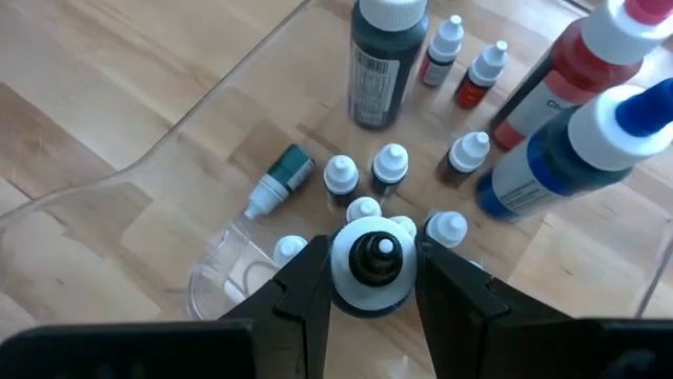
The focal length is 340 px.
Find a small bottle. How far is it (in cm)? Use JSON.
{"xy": [487, 66], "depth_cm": 19.0}
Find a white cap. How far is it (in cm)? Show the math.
Location: (468, 152)
Endpoints: (449, 152), (488, 152)
Apparent span = 488 - 449 = 39 px
Physical span ≈ 2.0 cm
Depth = focal length * physical span / apparent span = 340 * 2.0 / 39 = 17.4 cm
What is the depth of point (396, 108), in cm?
20.1
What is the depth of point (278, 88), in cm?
23.0
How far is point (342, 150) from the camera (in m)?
0.218
